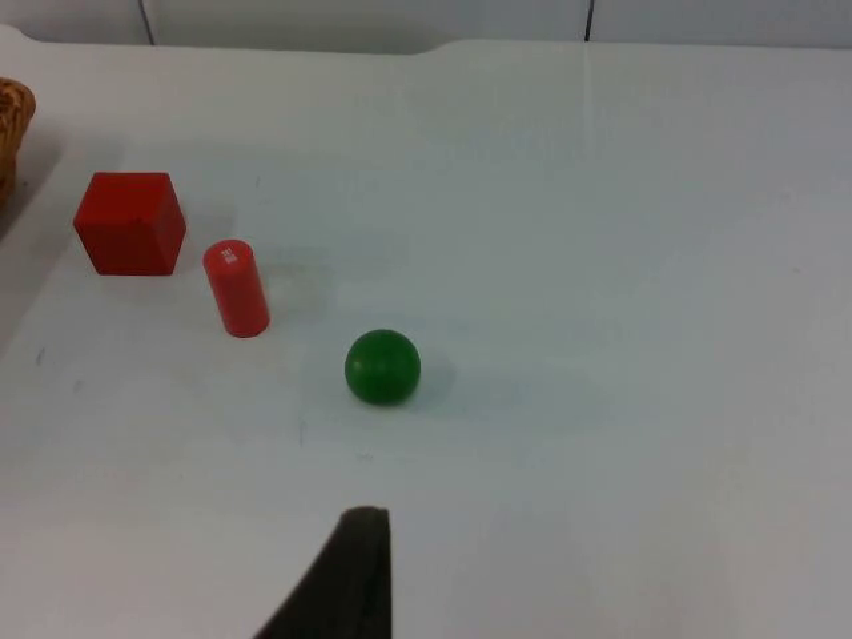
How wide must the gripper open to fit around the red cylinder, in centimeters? 2.7
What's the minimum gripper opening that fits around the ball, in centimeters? 4.3
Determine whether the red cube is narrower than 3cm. No
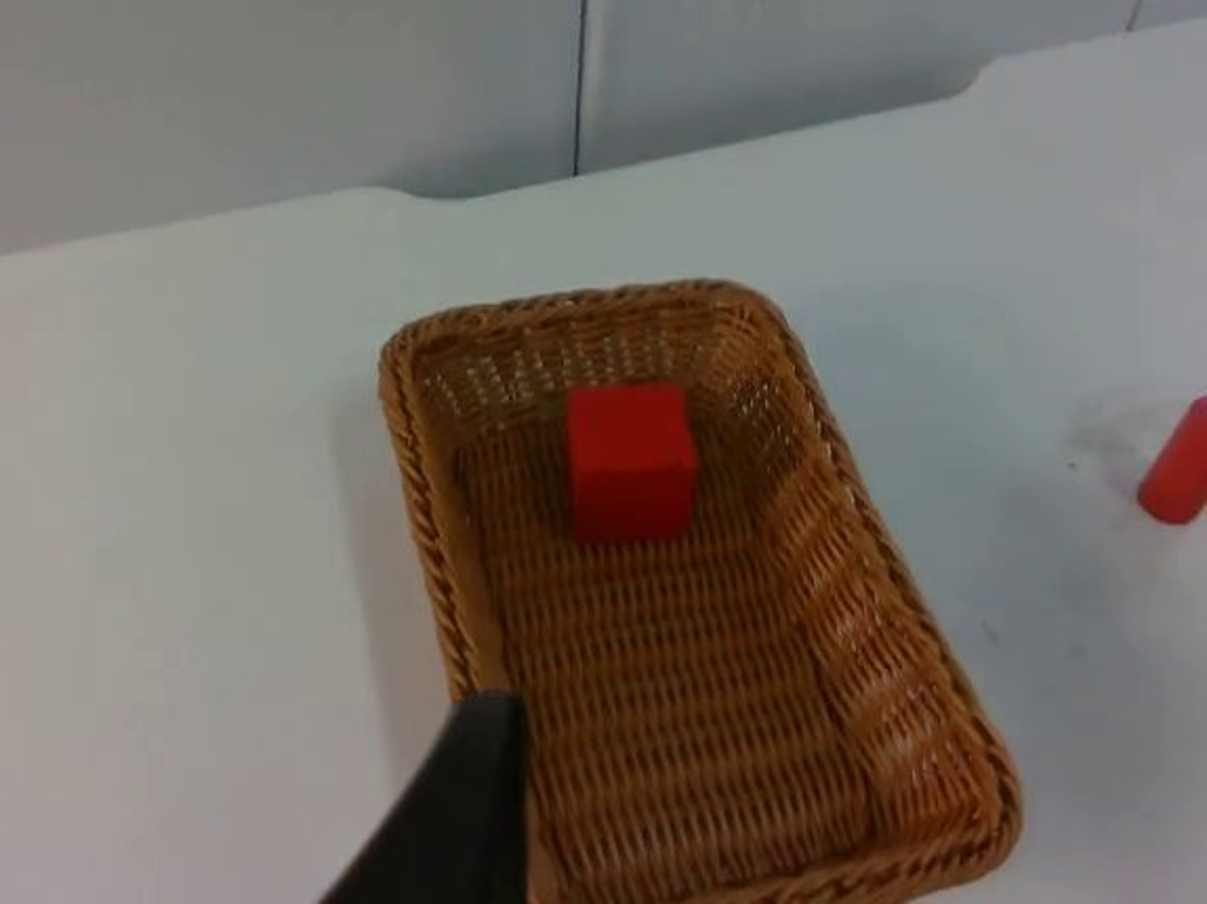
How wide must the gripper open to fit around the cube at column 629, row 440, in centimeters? 5.3
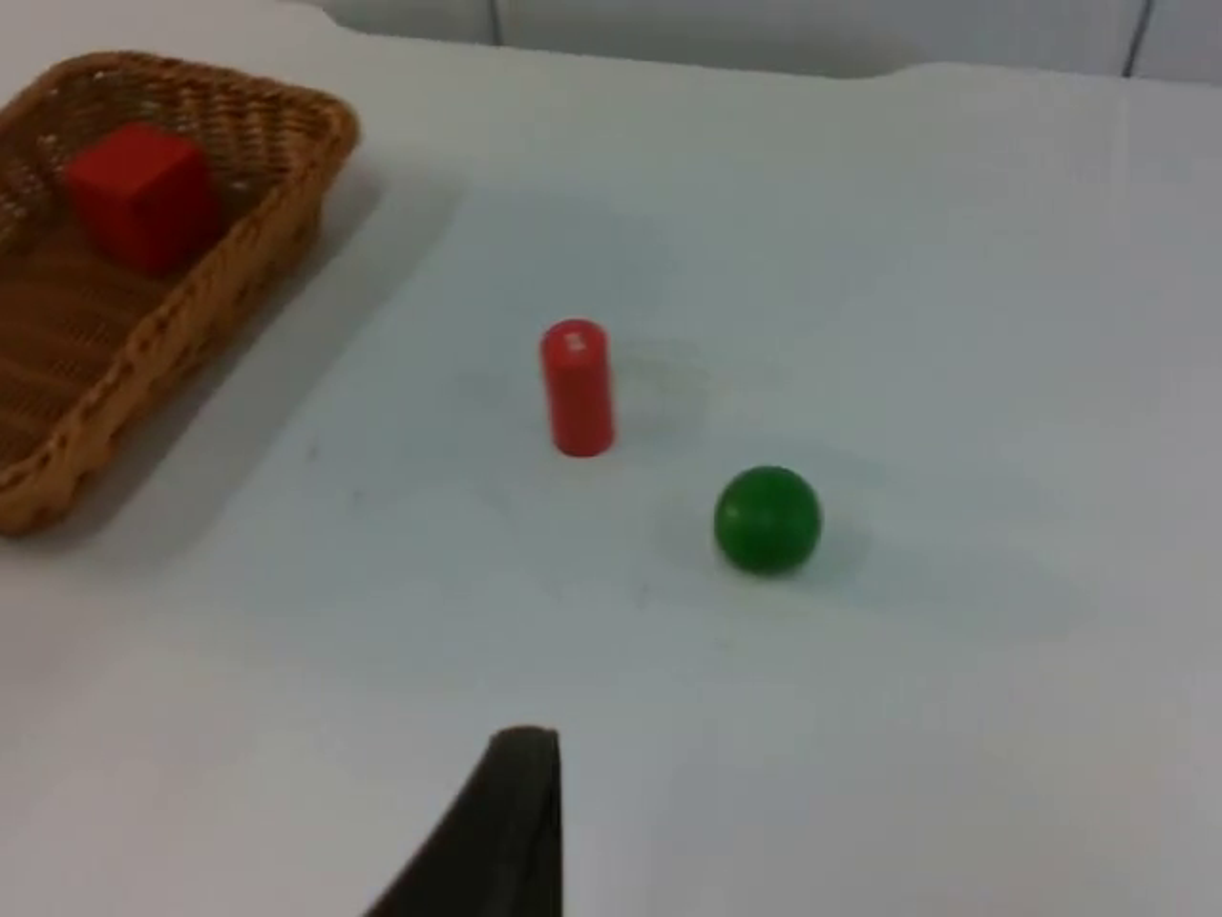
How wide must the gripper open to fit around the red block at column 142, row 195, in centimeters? 7.3
